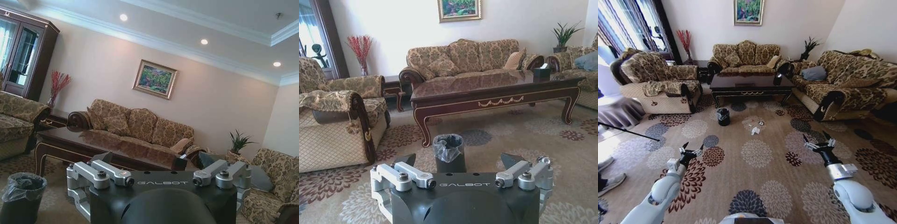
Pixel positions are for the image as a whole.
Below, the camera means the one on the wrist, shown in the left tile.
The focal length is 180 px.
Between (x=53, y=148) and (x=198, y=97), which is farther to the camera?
(x=198, y=97)

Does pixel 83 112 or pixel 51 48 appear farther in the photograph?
pixel 51 48

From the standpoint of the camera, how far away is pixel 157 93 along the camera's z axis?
3820mm

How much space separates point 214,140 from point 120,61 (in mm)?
2576

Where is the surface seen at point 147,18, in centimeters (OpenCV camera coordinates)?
(-0.7, -164.8, 314.5)

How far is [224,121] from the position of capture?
386.3cm

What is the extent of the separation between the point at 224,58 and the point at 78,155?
3.436 metres

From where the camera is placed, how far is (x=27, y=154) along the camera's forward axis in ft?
7.677

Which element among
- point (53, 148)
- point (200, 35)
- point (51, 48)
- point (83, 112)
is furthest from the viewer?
point (51, 48)

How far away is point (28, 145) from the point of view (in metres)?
2.311

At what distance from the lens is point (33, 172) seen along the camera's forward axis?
6.349 ft

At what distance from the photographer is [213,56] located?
3.823 metres

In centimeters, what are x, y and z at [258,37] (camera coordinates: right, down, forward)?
(175.4, -120.7, 285.5)

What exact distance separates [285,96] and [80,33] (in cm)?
439.3

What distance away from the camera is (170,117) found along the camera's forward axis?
3.834m

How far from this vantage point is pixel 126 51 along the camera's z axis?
12.486ft

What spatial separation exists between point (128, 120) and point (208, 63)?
205.5 centimetres

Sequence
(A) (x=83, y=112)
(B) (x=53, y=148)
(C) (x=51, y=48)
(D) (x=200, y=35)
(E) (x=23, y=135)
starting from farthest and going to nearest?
1. (C) (x=51, y=48)
2. (D) (x=200, y=35)
3. (A) (x=83, y=112)
4. (E) (x=23, y=135)
5. (B) (x=53, y=148)

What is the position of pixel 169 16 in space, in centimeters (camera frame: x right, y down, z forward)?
(34.7, -154.2, 287.0)

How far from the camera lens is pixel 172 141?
11.326 ft

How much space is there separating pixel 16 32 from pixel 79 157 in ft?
9.995

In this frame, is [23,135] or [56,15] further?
[56,15]

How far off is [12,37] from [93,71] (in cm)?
152.2
